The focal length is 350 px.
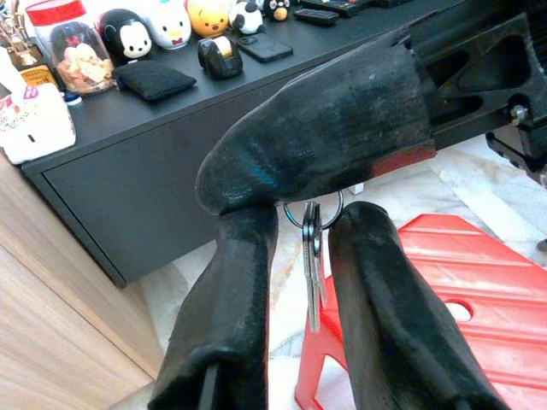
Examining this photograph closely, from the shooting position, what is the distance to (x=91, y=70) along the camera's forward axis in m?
0.66

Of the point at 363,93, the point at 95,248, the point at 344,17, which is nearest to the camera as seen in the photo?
the point at 363,93

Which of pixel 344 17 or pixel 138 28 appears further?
pixel 344 17

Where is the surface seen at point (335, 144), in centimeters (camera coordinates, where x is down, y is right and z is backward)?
(-1.4, 1.3, -7.6)

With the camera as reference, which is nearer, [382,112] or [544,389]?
[382,112]

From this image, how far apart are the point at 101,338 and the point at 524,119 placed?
2.089 feet

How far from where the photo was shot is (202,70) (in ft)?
2.26

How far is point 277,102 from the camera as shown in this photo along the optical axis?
0.265 feet

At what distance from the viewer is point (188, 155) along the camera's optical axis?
640 mm

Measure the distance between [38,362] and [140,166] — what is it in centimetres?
34.0

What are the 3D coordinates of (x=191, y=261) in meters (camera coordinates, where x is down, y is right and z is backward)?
(0.170, -0.255, -1.047)

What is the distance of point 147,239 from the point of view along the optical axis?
699 millimetres

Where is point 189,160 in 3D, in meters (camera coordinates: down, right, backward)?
(-0.086, -0.160, -0.646)

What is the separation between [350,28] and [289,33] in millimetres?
139

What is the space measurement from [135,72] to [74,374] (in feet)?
1.81

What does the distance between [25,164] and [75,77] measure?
23.5cm

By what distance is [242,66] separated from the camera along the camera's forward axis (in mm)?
659

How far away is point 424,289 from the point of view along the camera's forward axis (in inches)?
2.51

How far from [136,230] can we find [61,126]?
234mm

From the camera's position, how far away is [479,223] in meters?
1.00

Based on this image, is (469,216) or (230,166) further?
(469,216)

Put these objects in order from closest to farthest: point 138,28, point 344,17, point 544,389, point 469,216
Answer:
point 544,389
point 138,28
point 344,17
point 469,216

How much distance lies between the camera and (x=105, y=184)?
58.6cm
